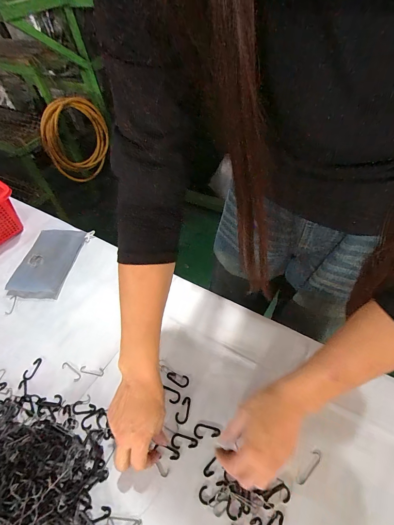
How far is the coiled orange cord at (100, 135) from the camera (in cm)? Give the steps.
Opposite edges: (75, 96), (75, 181)
Actual size: about 45.0 cm
Size in the image = 181 - 96 = 85 px
Focal length: about 270 px
Depth = focal length * actual size / size in the image = 270 * 45.0 / 85 = 142.9 cm
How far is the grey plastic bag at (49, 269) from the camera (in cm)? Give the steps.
Opposite edges: (6, 294), (93, 232)
Actual size: about 22.9 cm
Size in the image = sqrt((93 - 6)^2 + (294 - 232)^2) = 107 px
Depth = focal length * actual size / size in the image = 270 * 22.9 / 107 = 57.8 cm
